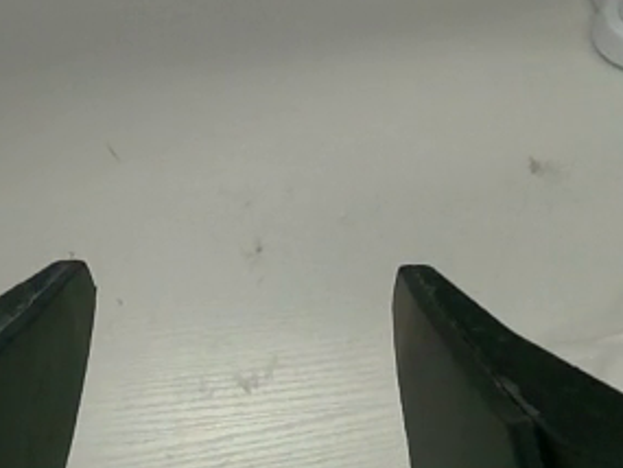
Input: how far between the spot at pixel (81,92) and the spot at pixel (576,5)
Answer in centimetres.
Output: Approximately 36.9cm.
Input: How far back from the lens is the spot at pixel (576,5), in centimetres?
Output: Approximately 62.3cm.
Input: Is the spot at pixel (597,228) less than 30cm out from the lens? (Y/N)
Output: N.
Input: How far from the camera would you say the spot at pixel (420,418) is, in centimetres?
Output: Approximately 12.5cm.
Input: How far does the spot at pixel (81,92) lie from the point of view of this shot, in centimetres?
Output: Approximately 62.5cm.
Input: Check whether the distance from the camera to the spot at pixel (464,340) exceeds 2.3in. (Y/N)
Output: Y.
